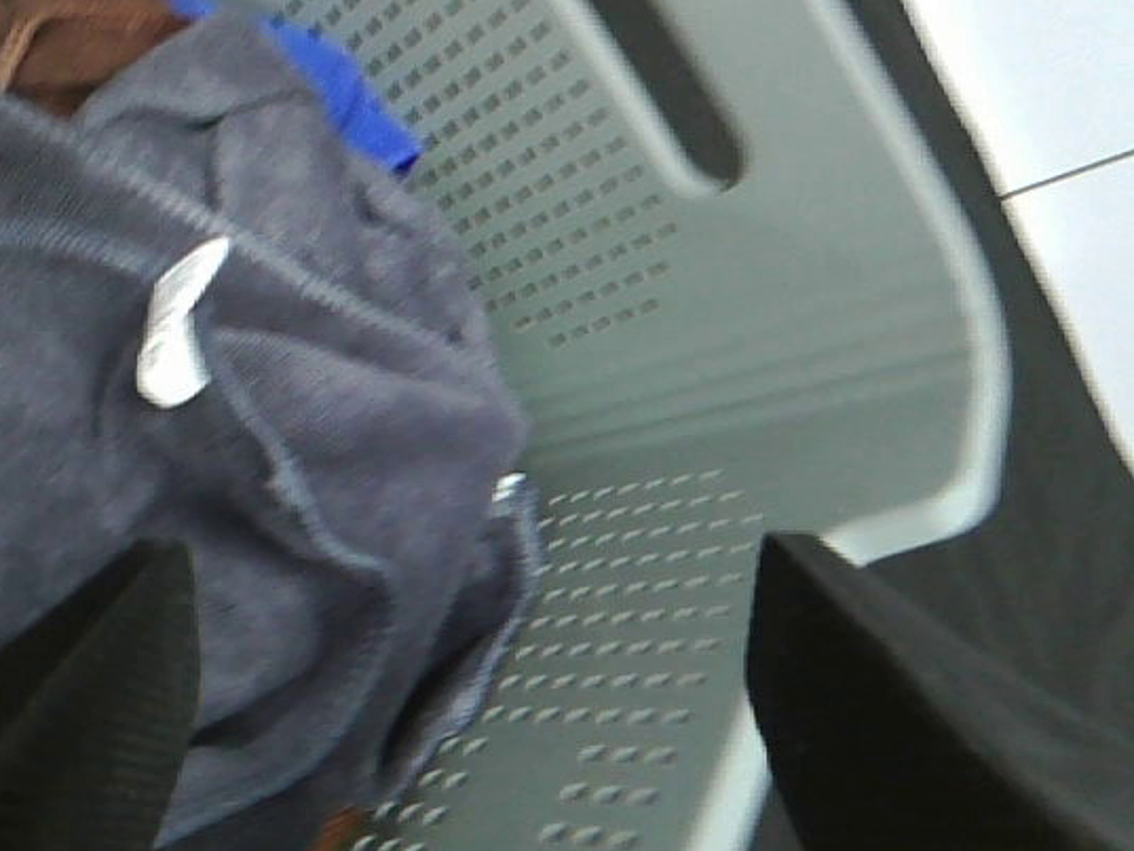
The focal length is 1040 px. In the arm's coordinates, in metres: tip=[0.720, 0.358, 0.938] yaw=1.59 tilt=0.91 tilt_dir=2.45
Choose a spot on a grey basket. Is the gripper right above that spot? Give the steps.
Grey basket: pixel (687, 300)
Where the gripper would land: (39, 621)
Offset right in the picture ~ 0.176 m
Offset up in the picture ~ 0.101 m
Picture right, in the arm's axes = (cos(yaw), sin(yaw)) = (cos(1.59), sin(1.59)) = (-0.019, 1.000)
Picture up, in the arm's axes = (-sin(yaw), cos(yaw)) = (-1.000, -0.019)
Move = offset right * picture right + offset up * picture up = 0.176 * (-0.019, 1.000) + 0.101 * (-1.000, -0.019) = (-0.104, 0.174) m
New position = tip + move = (0.720, 0.358) + (-0.104, 0.174) = (0.616, 0.532) m
Distance to move = sqrt((-0.104)**2 + 0.174**2) = 0.203 m
Lined up (within 0.02 m)? 0.203 >= 0.02, so no
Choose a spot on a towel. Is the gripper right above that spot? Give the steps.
Towel: pixel (34, 512)
Where the gripper would land: (39, 621)
Offset right in the picture ~ -0.004 m
Offset up in the picture ~ 0.022 m
Picture right, in the arm's axes = (cos(yaw), sin(yaw)) = (cos(1.59), sin(1.59)) = (-0.019, 1.000)
Picture up, in the arm's axes = (-sin(yaw), cos(yaw)) = (-1.000, -0.019)
Move = offset right * picture right + offset up * picture up = -0.004 * (-0.019, 1.000) + 0.022 * (-1.000, -0.019) = (-0.022, -0.004) m
New position = tip + move = (0.720, 0.358) + (-0.022, -0.004) = (0.698, 0.354) m
Distance to move = sqrt((-0.022)**2 + (-0.004)**2) = 0.022 m
Lined up (within 0.02 m)? 0.022 >= 0.02, so no
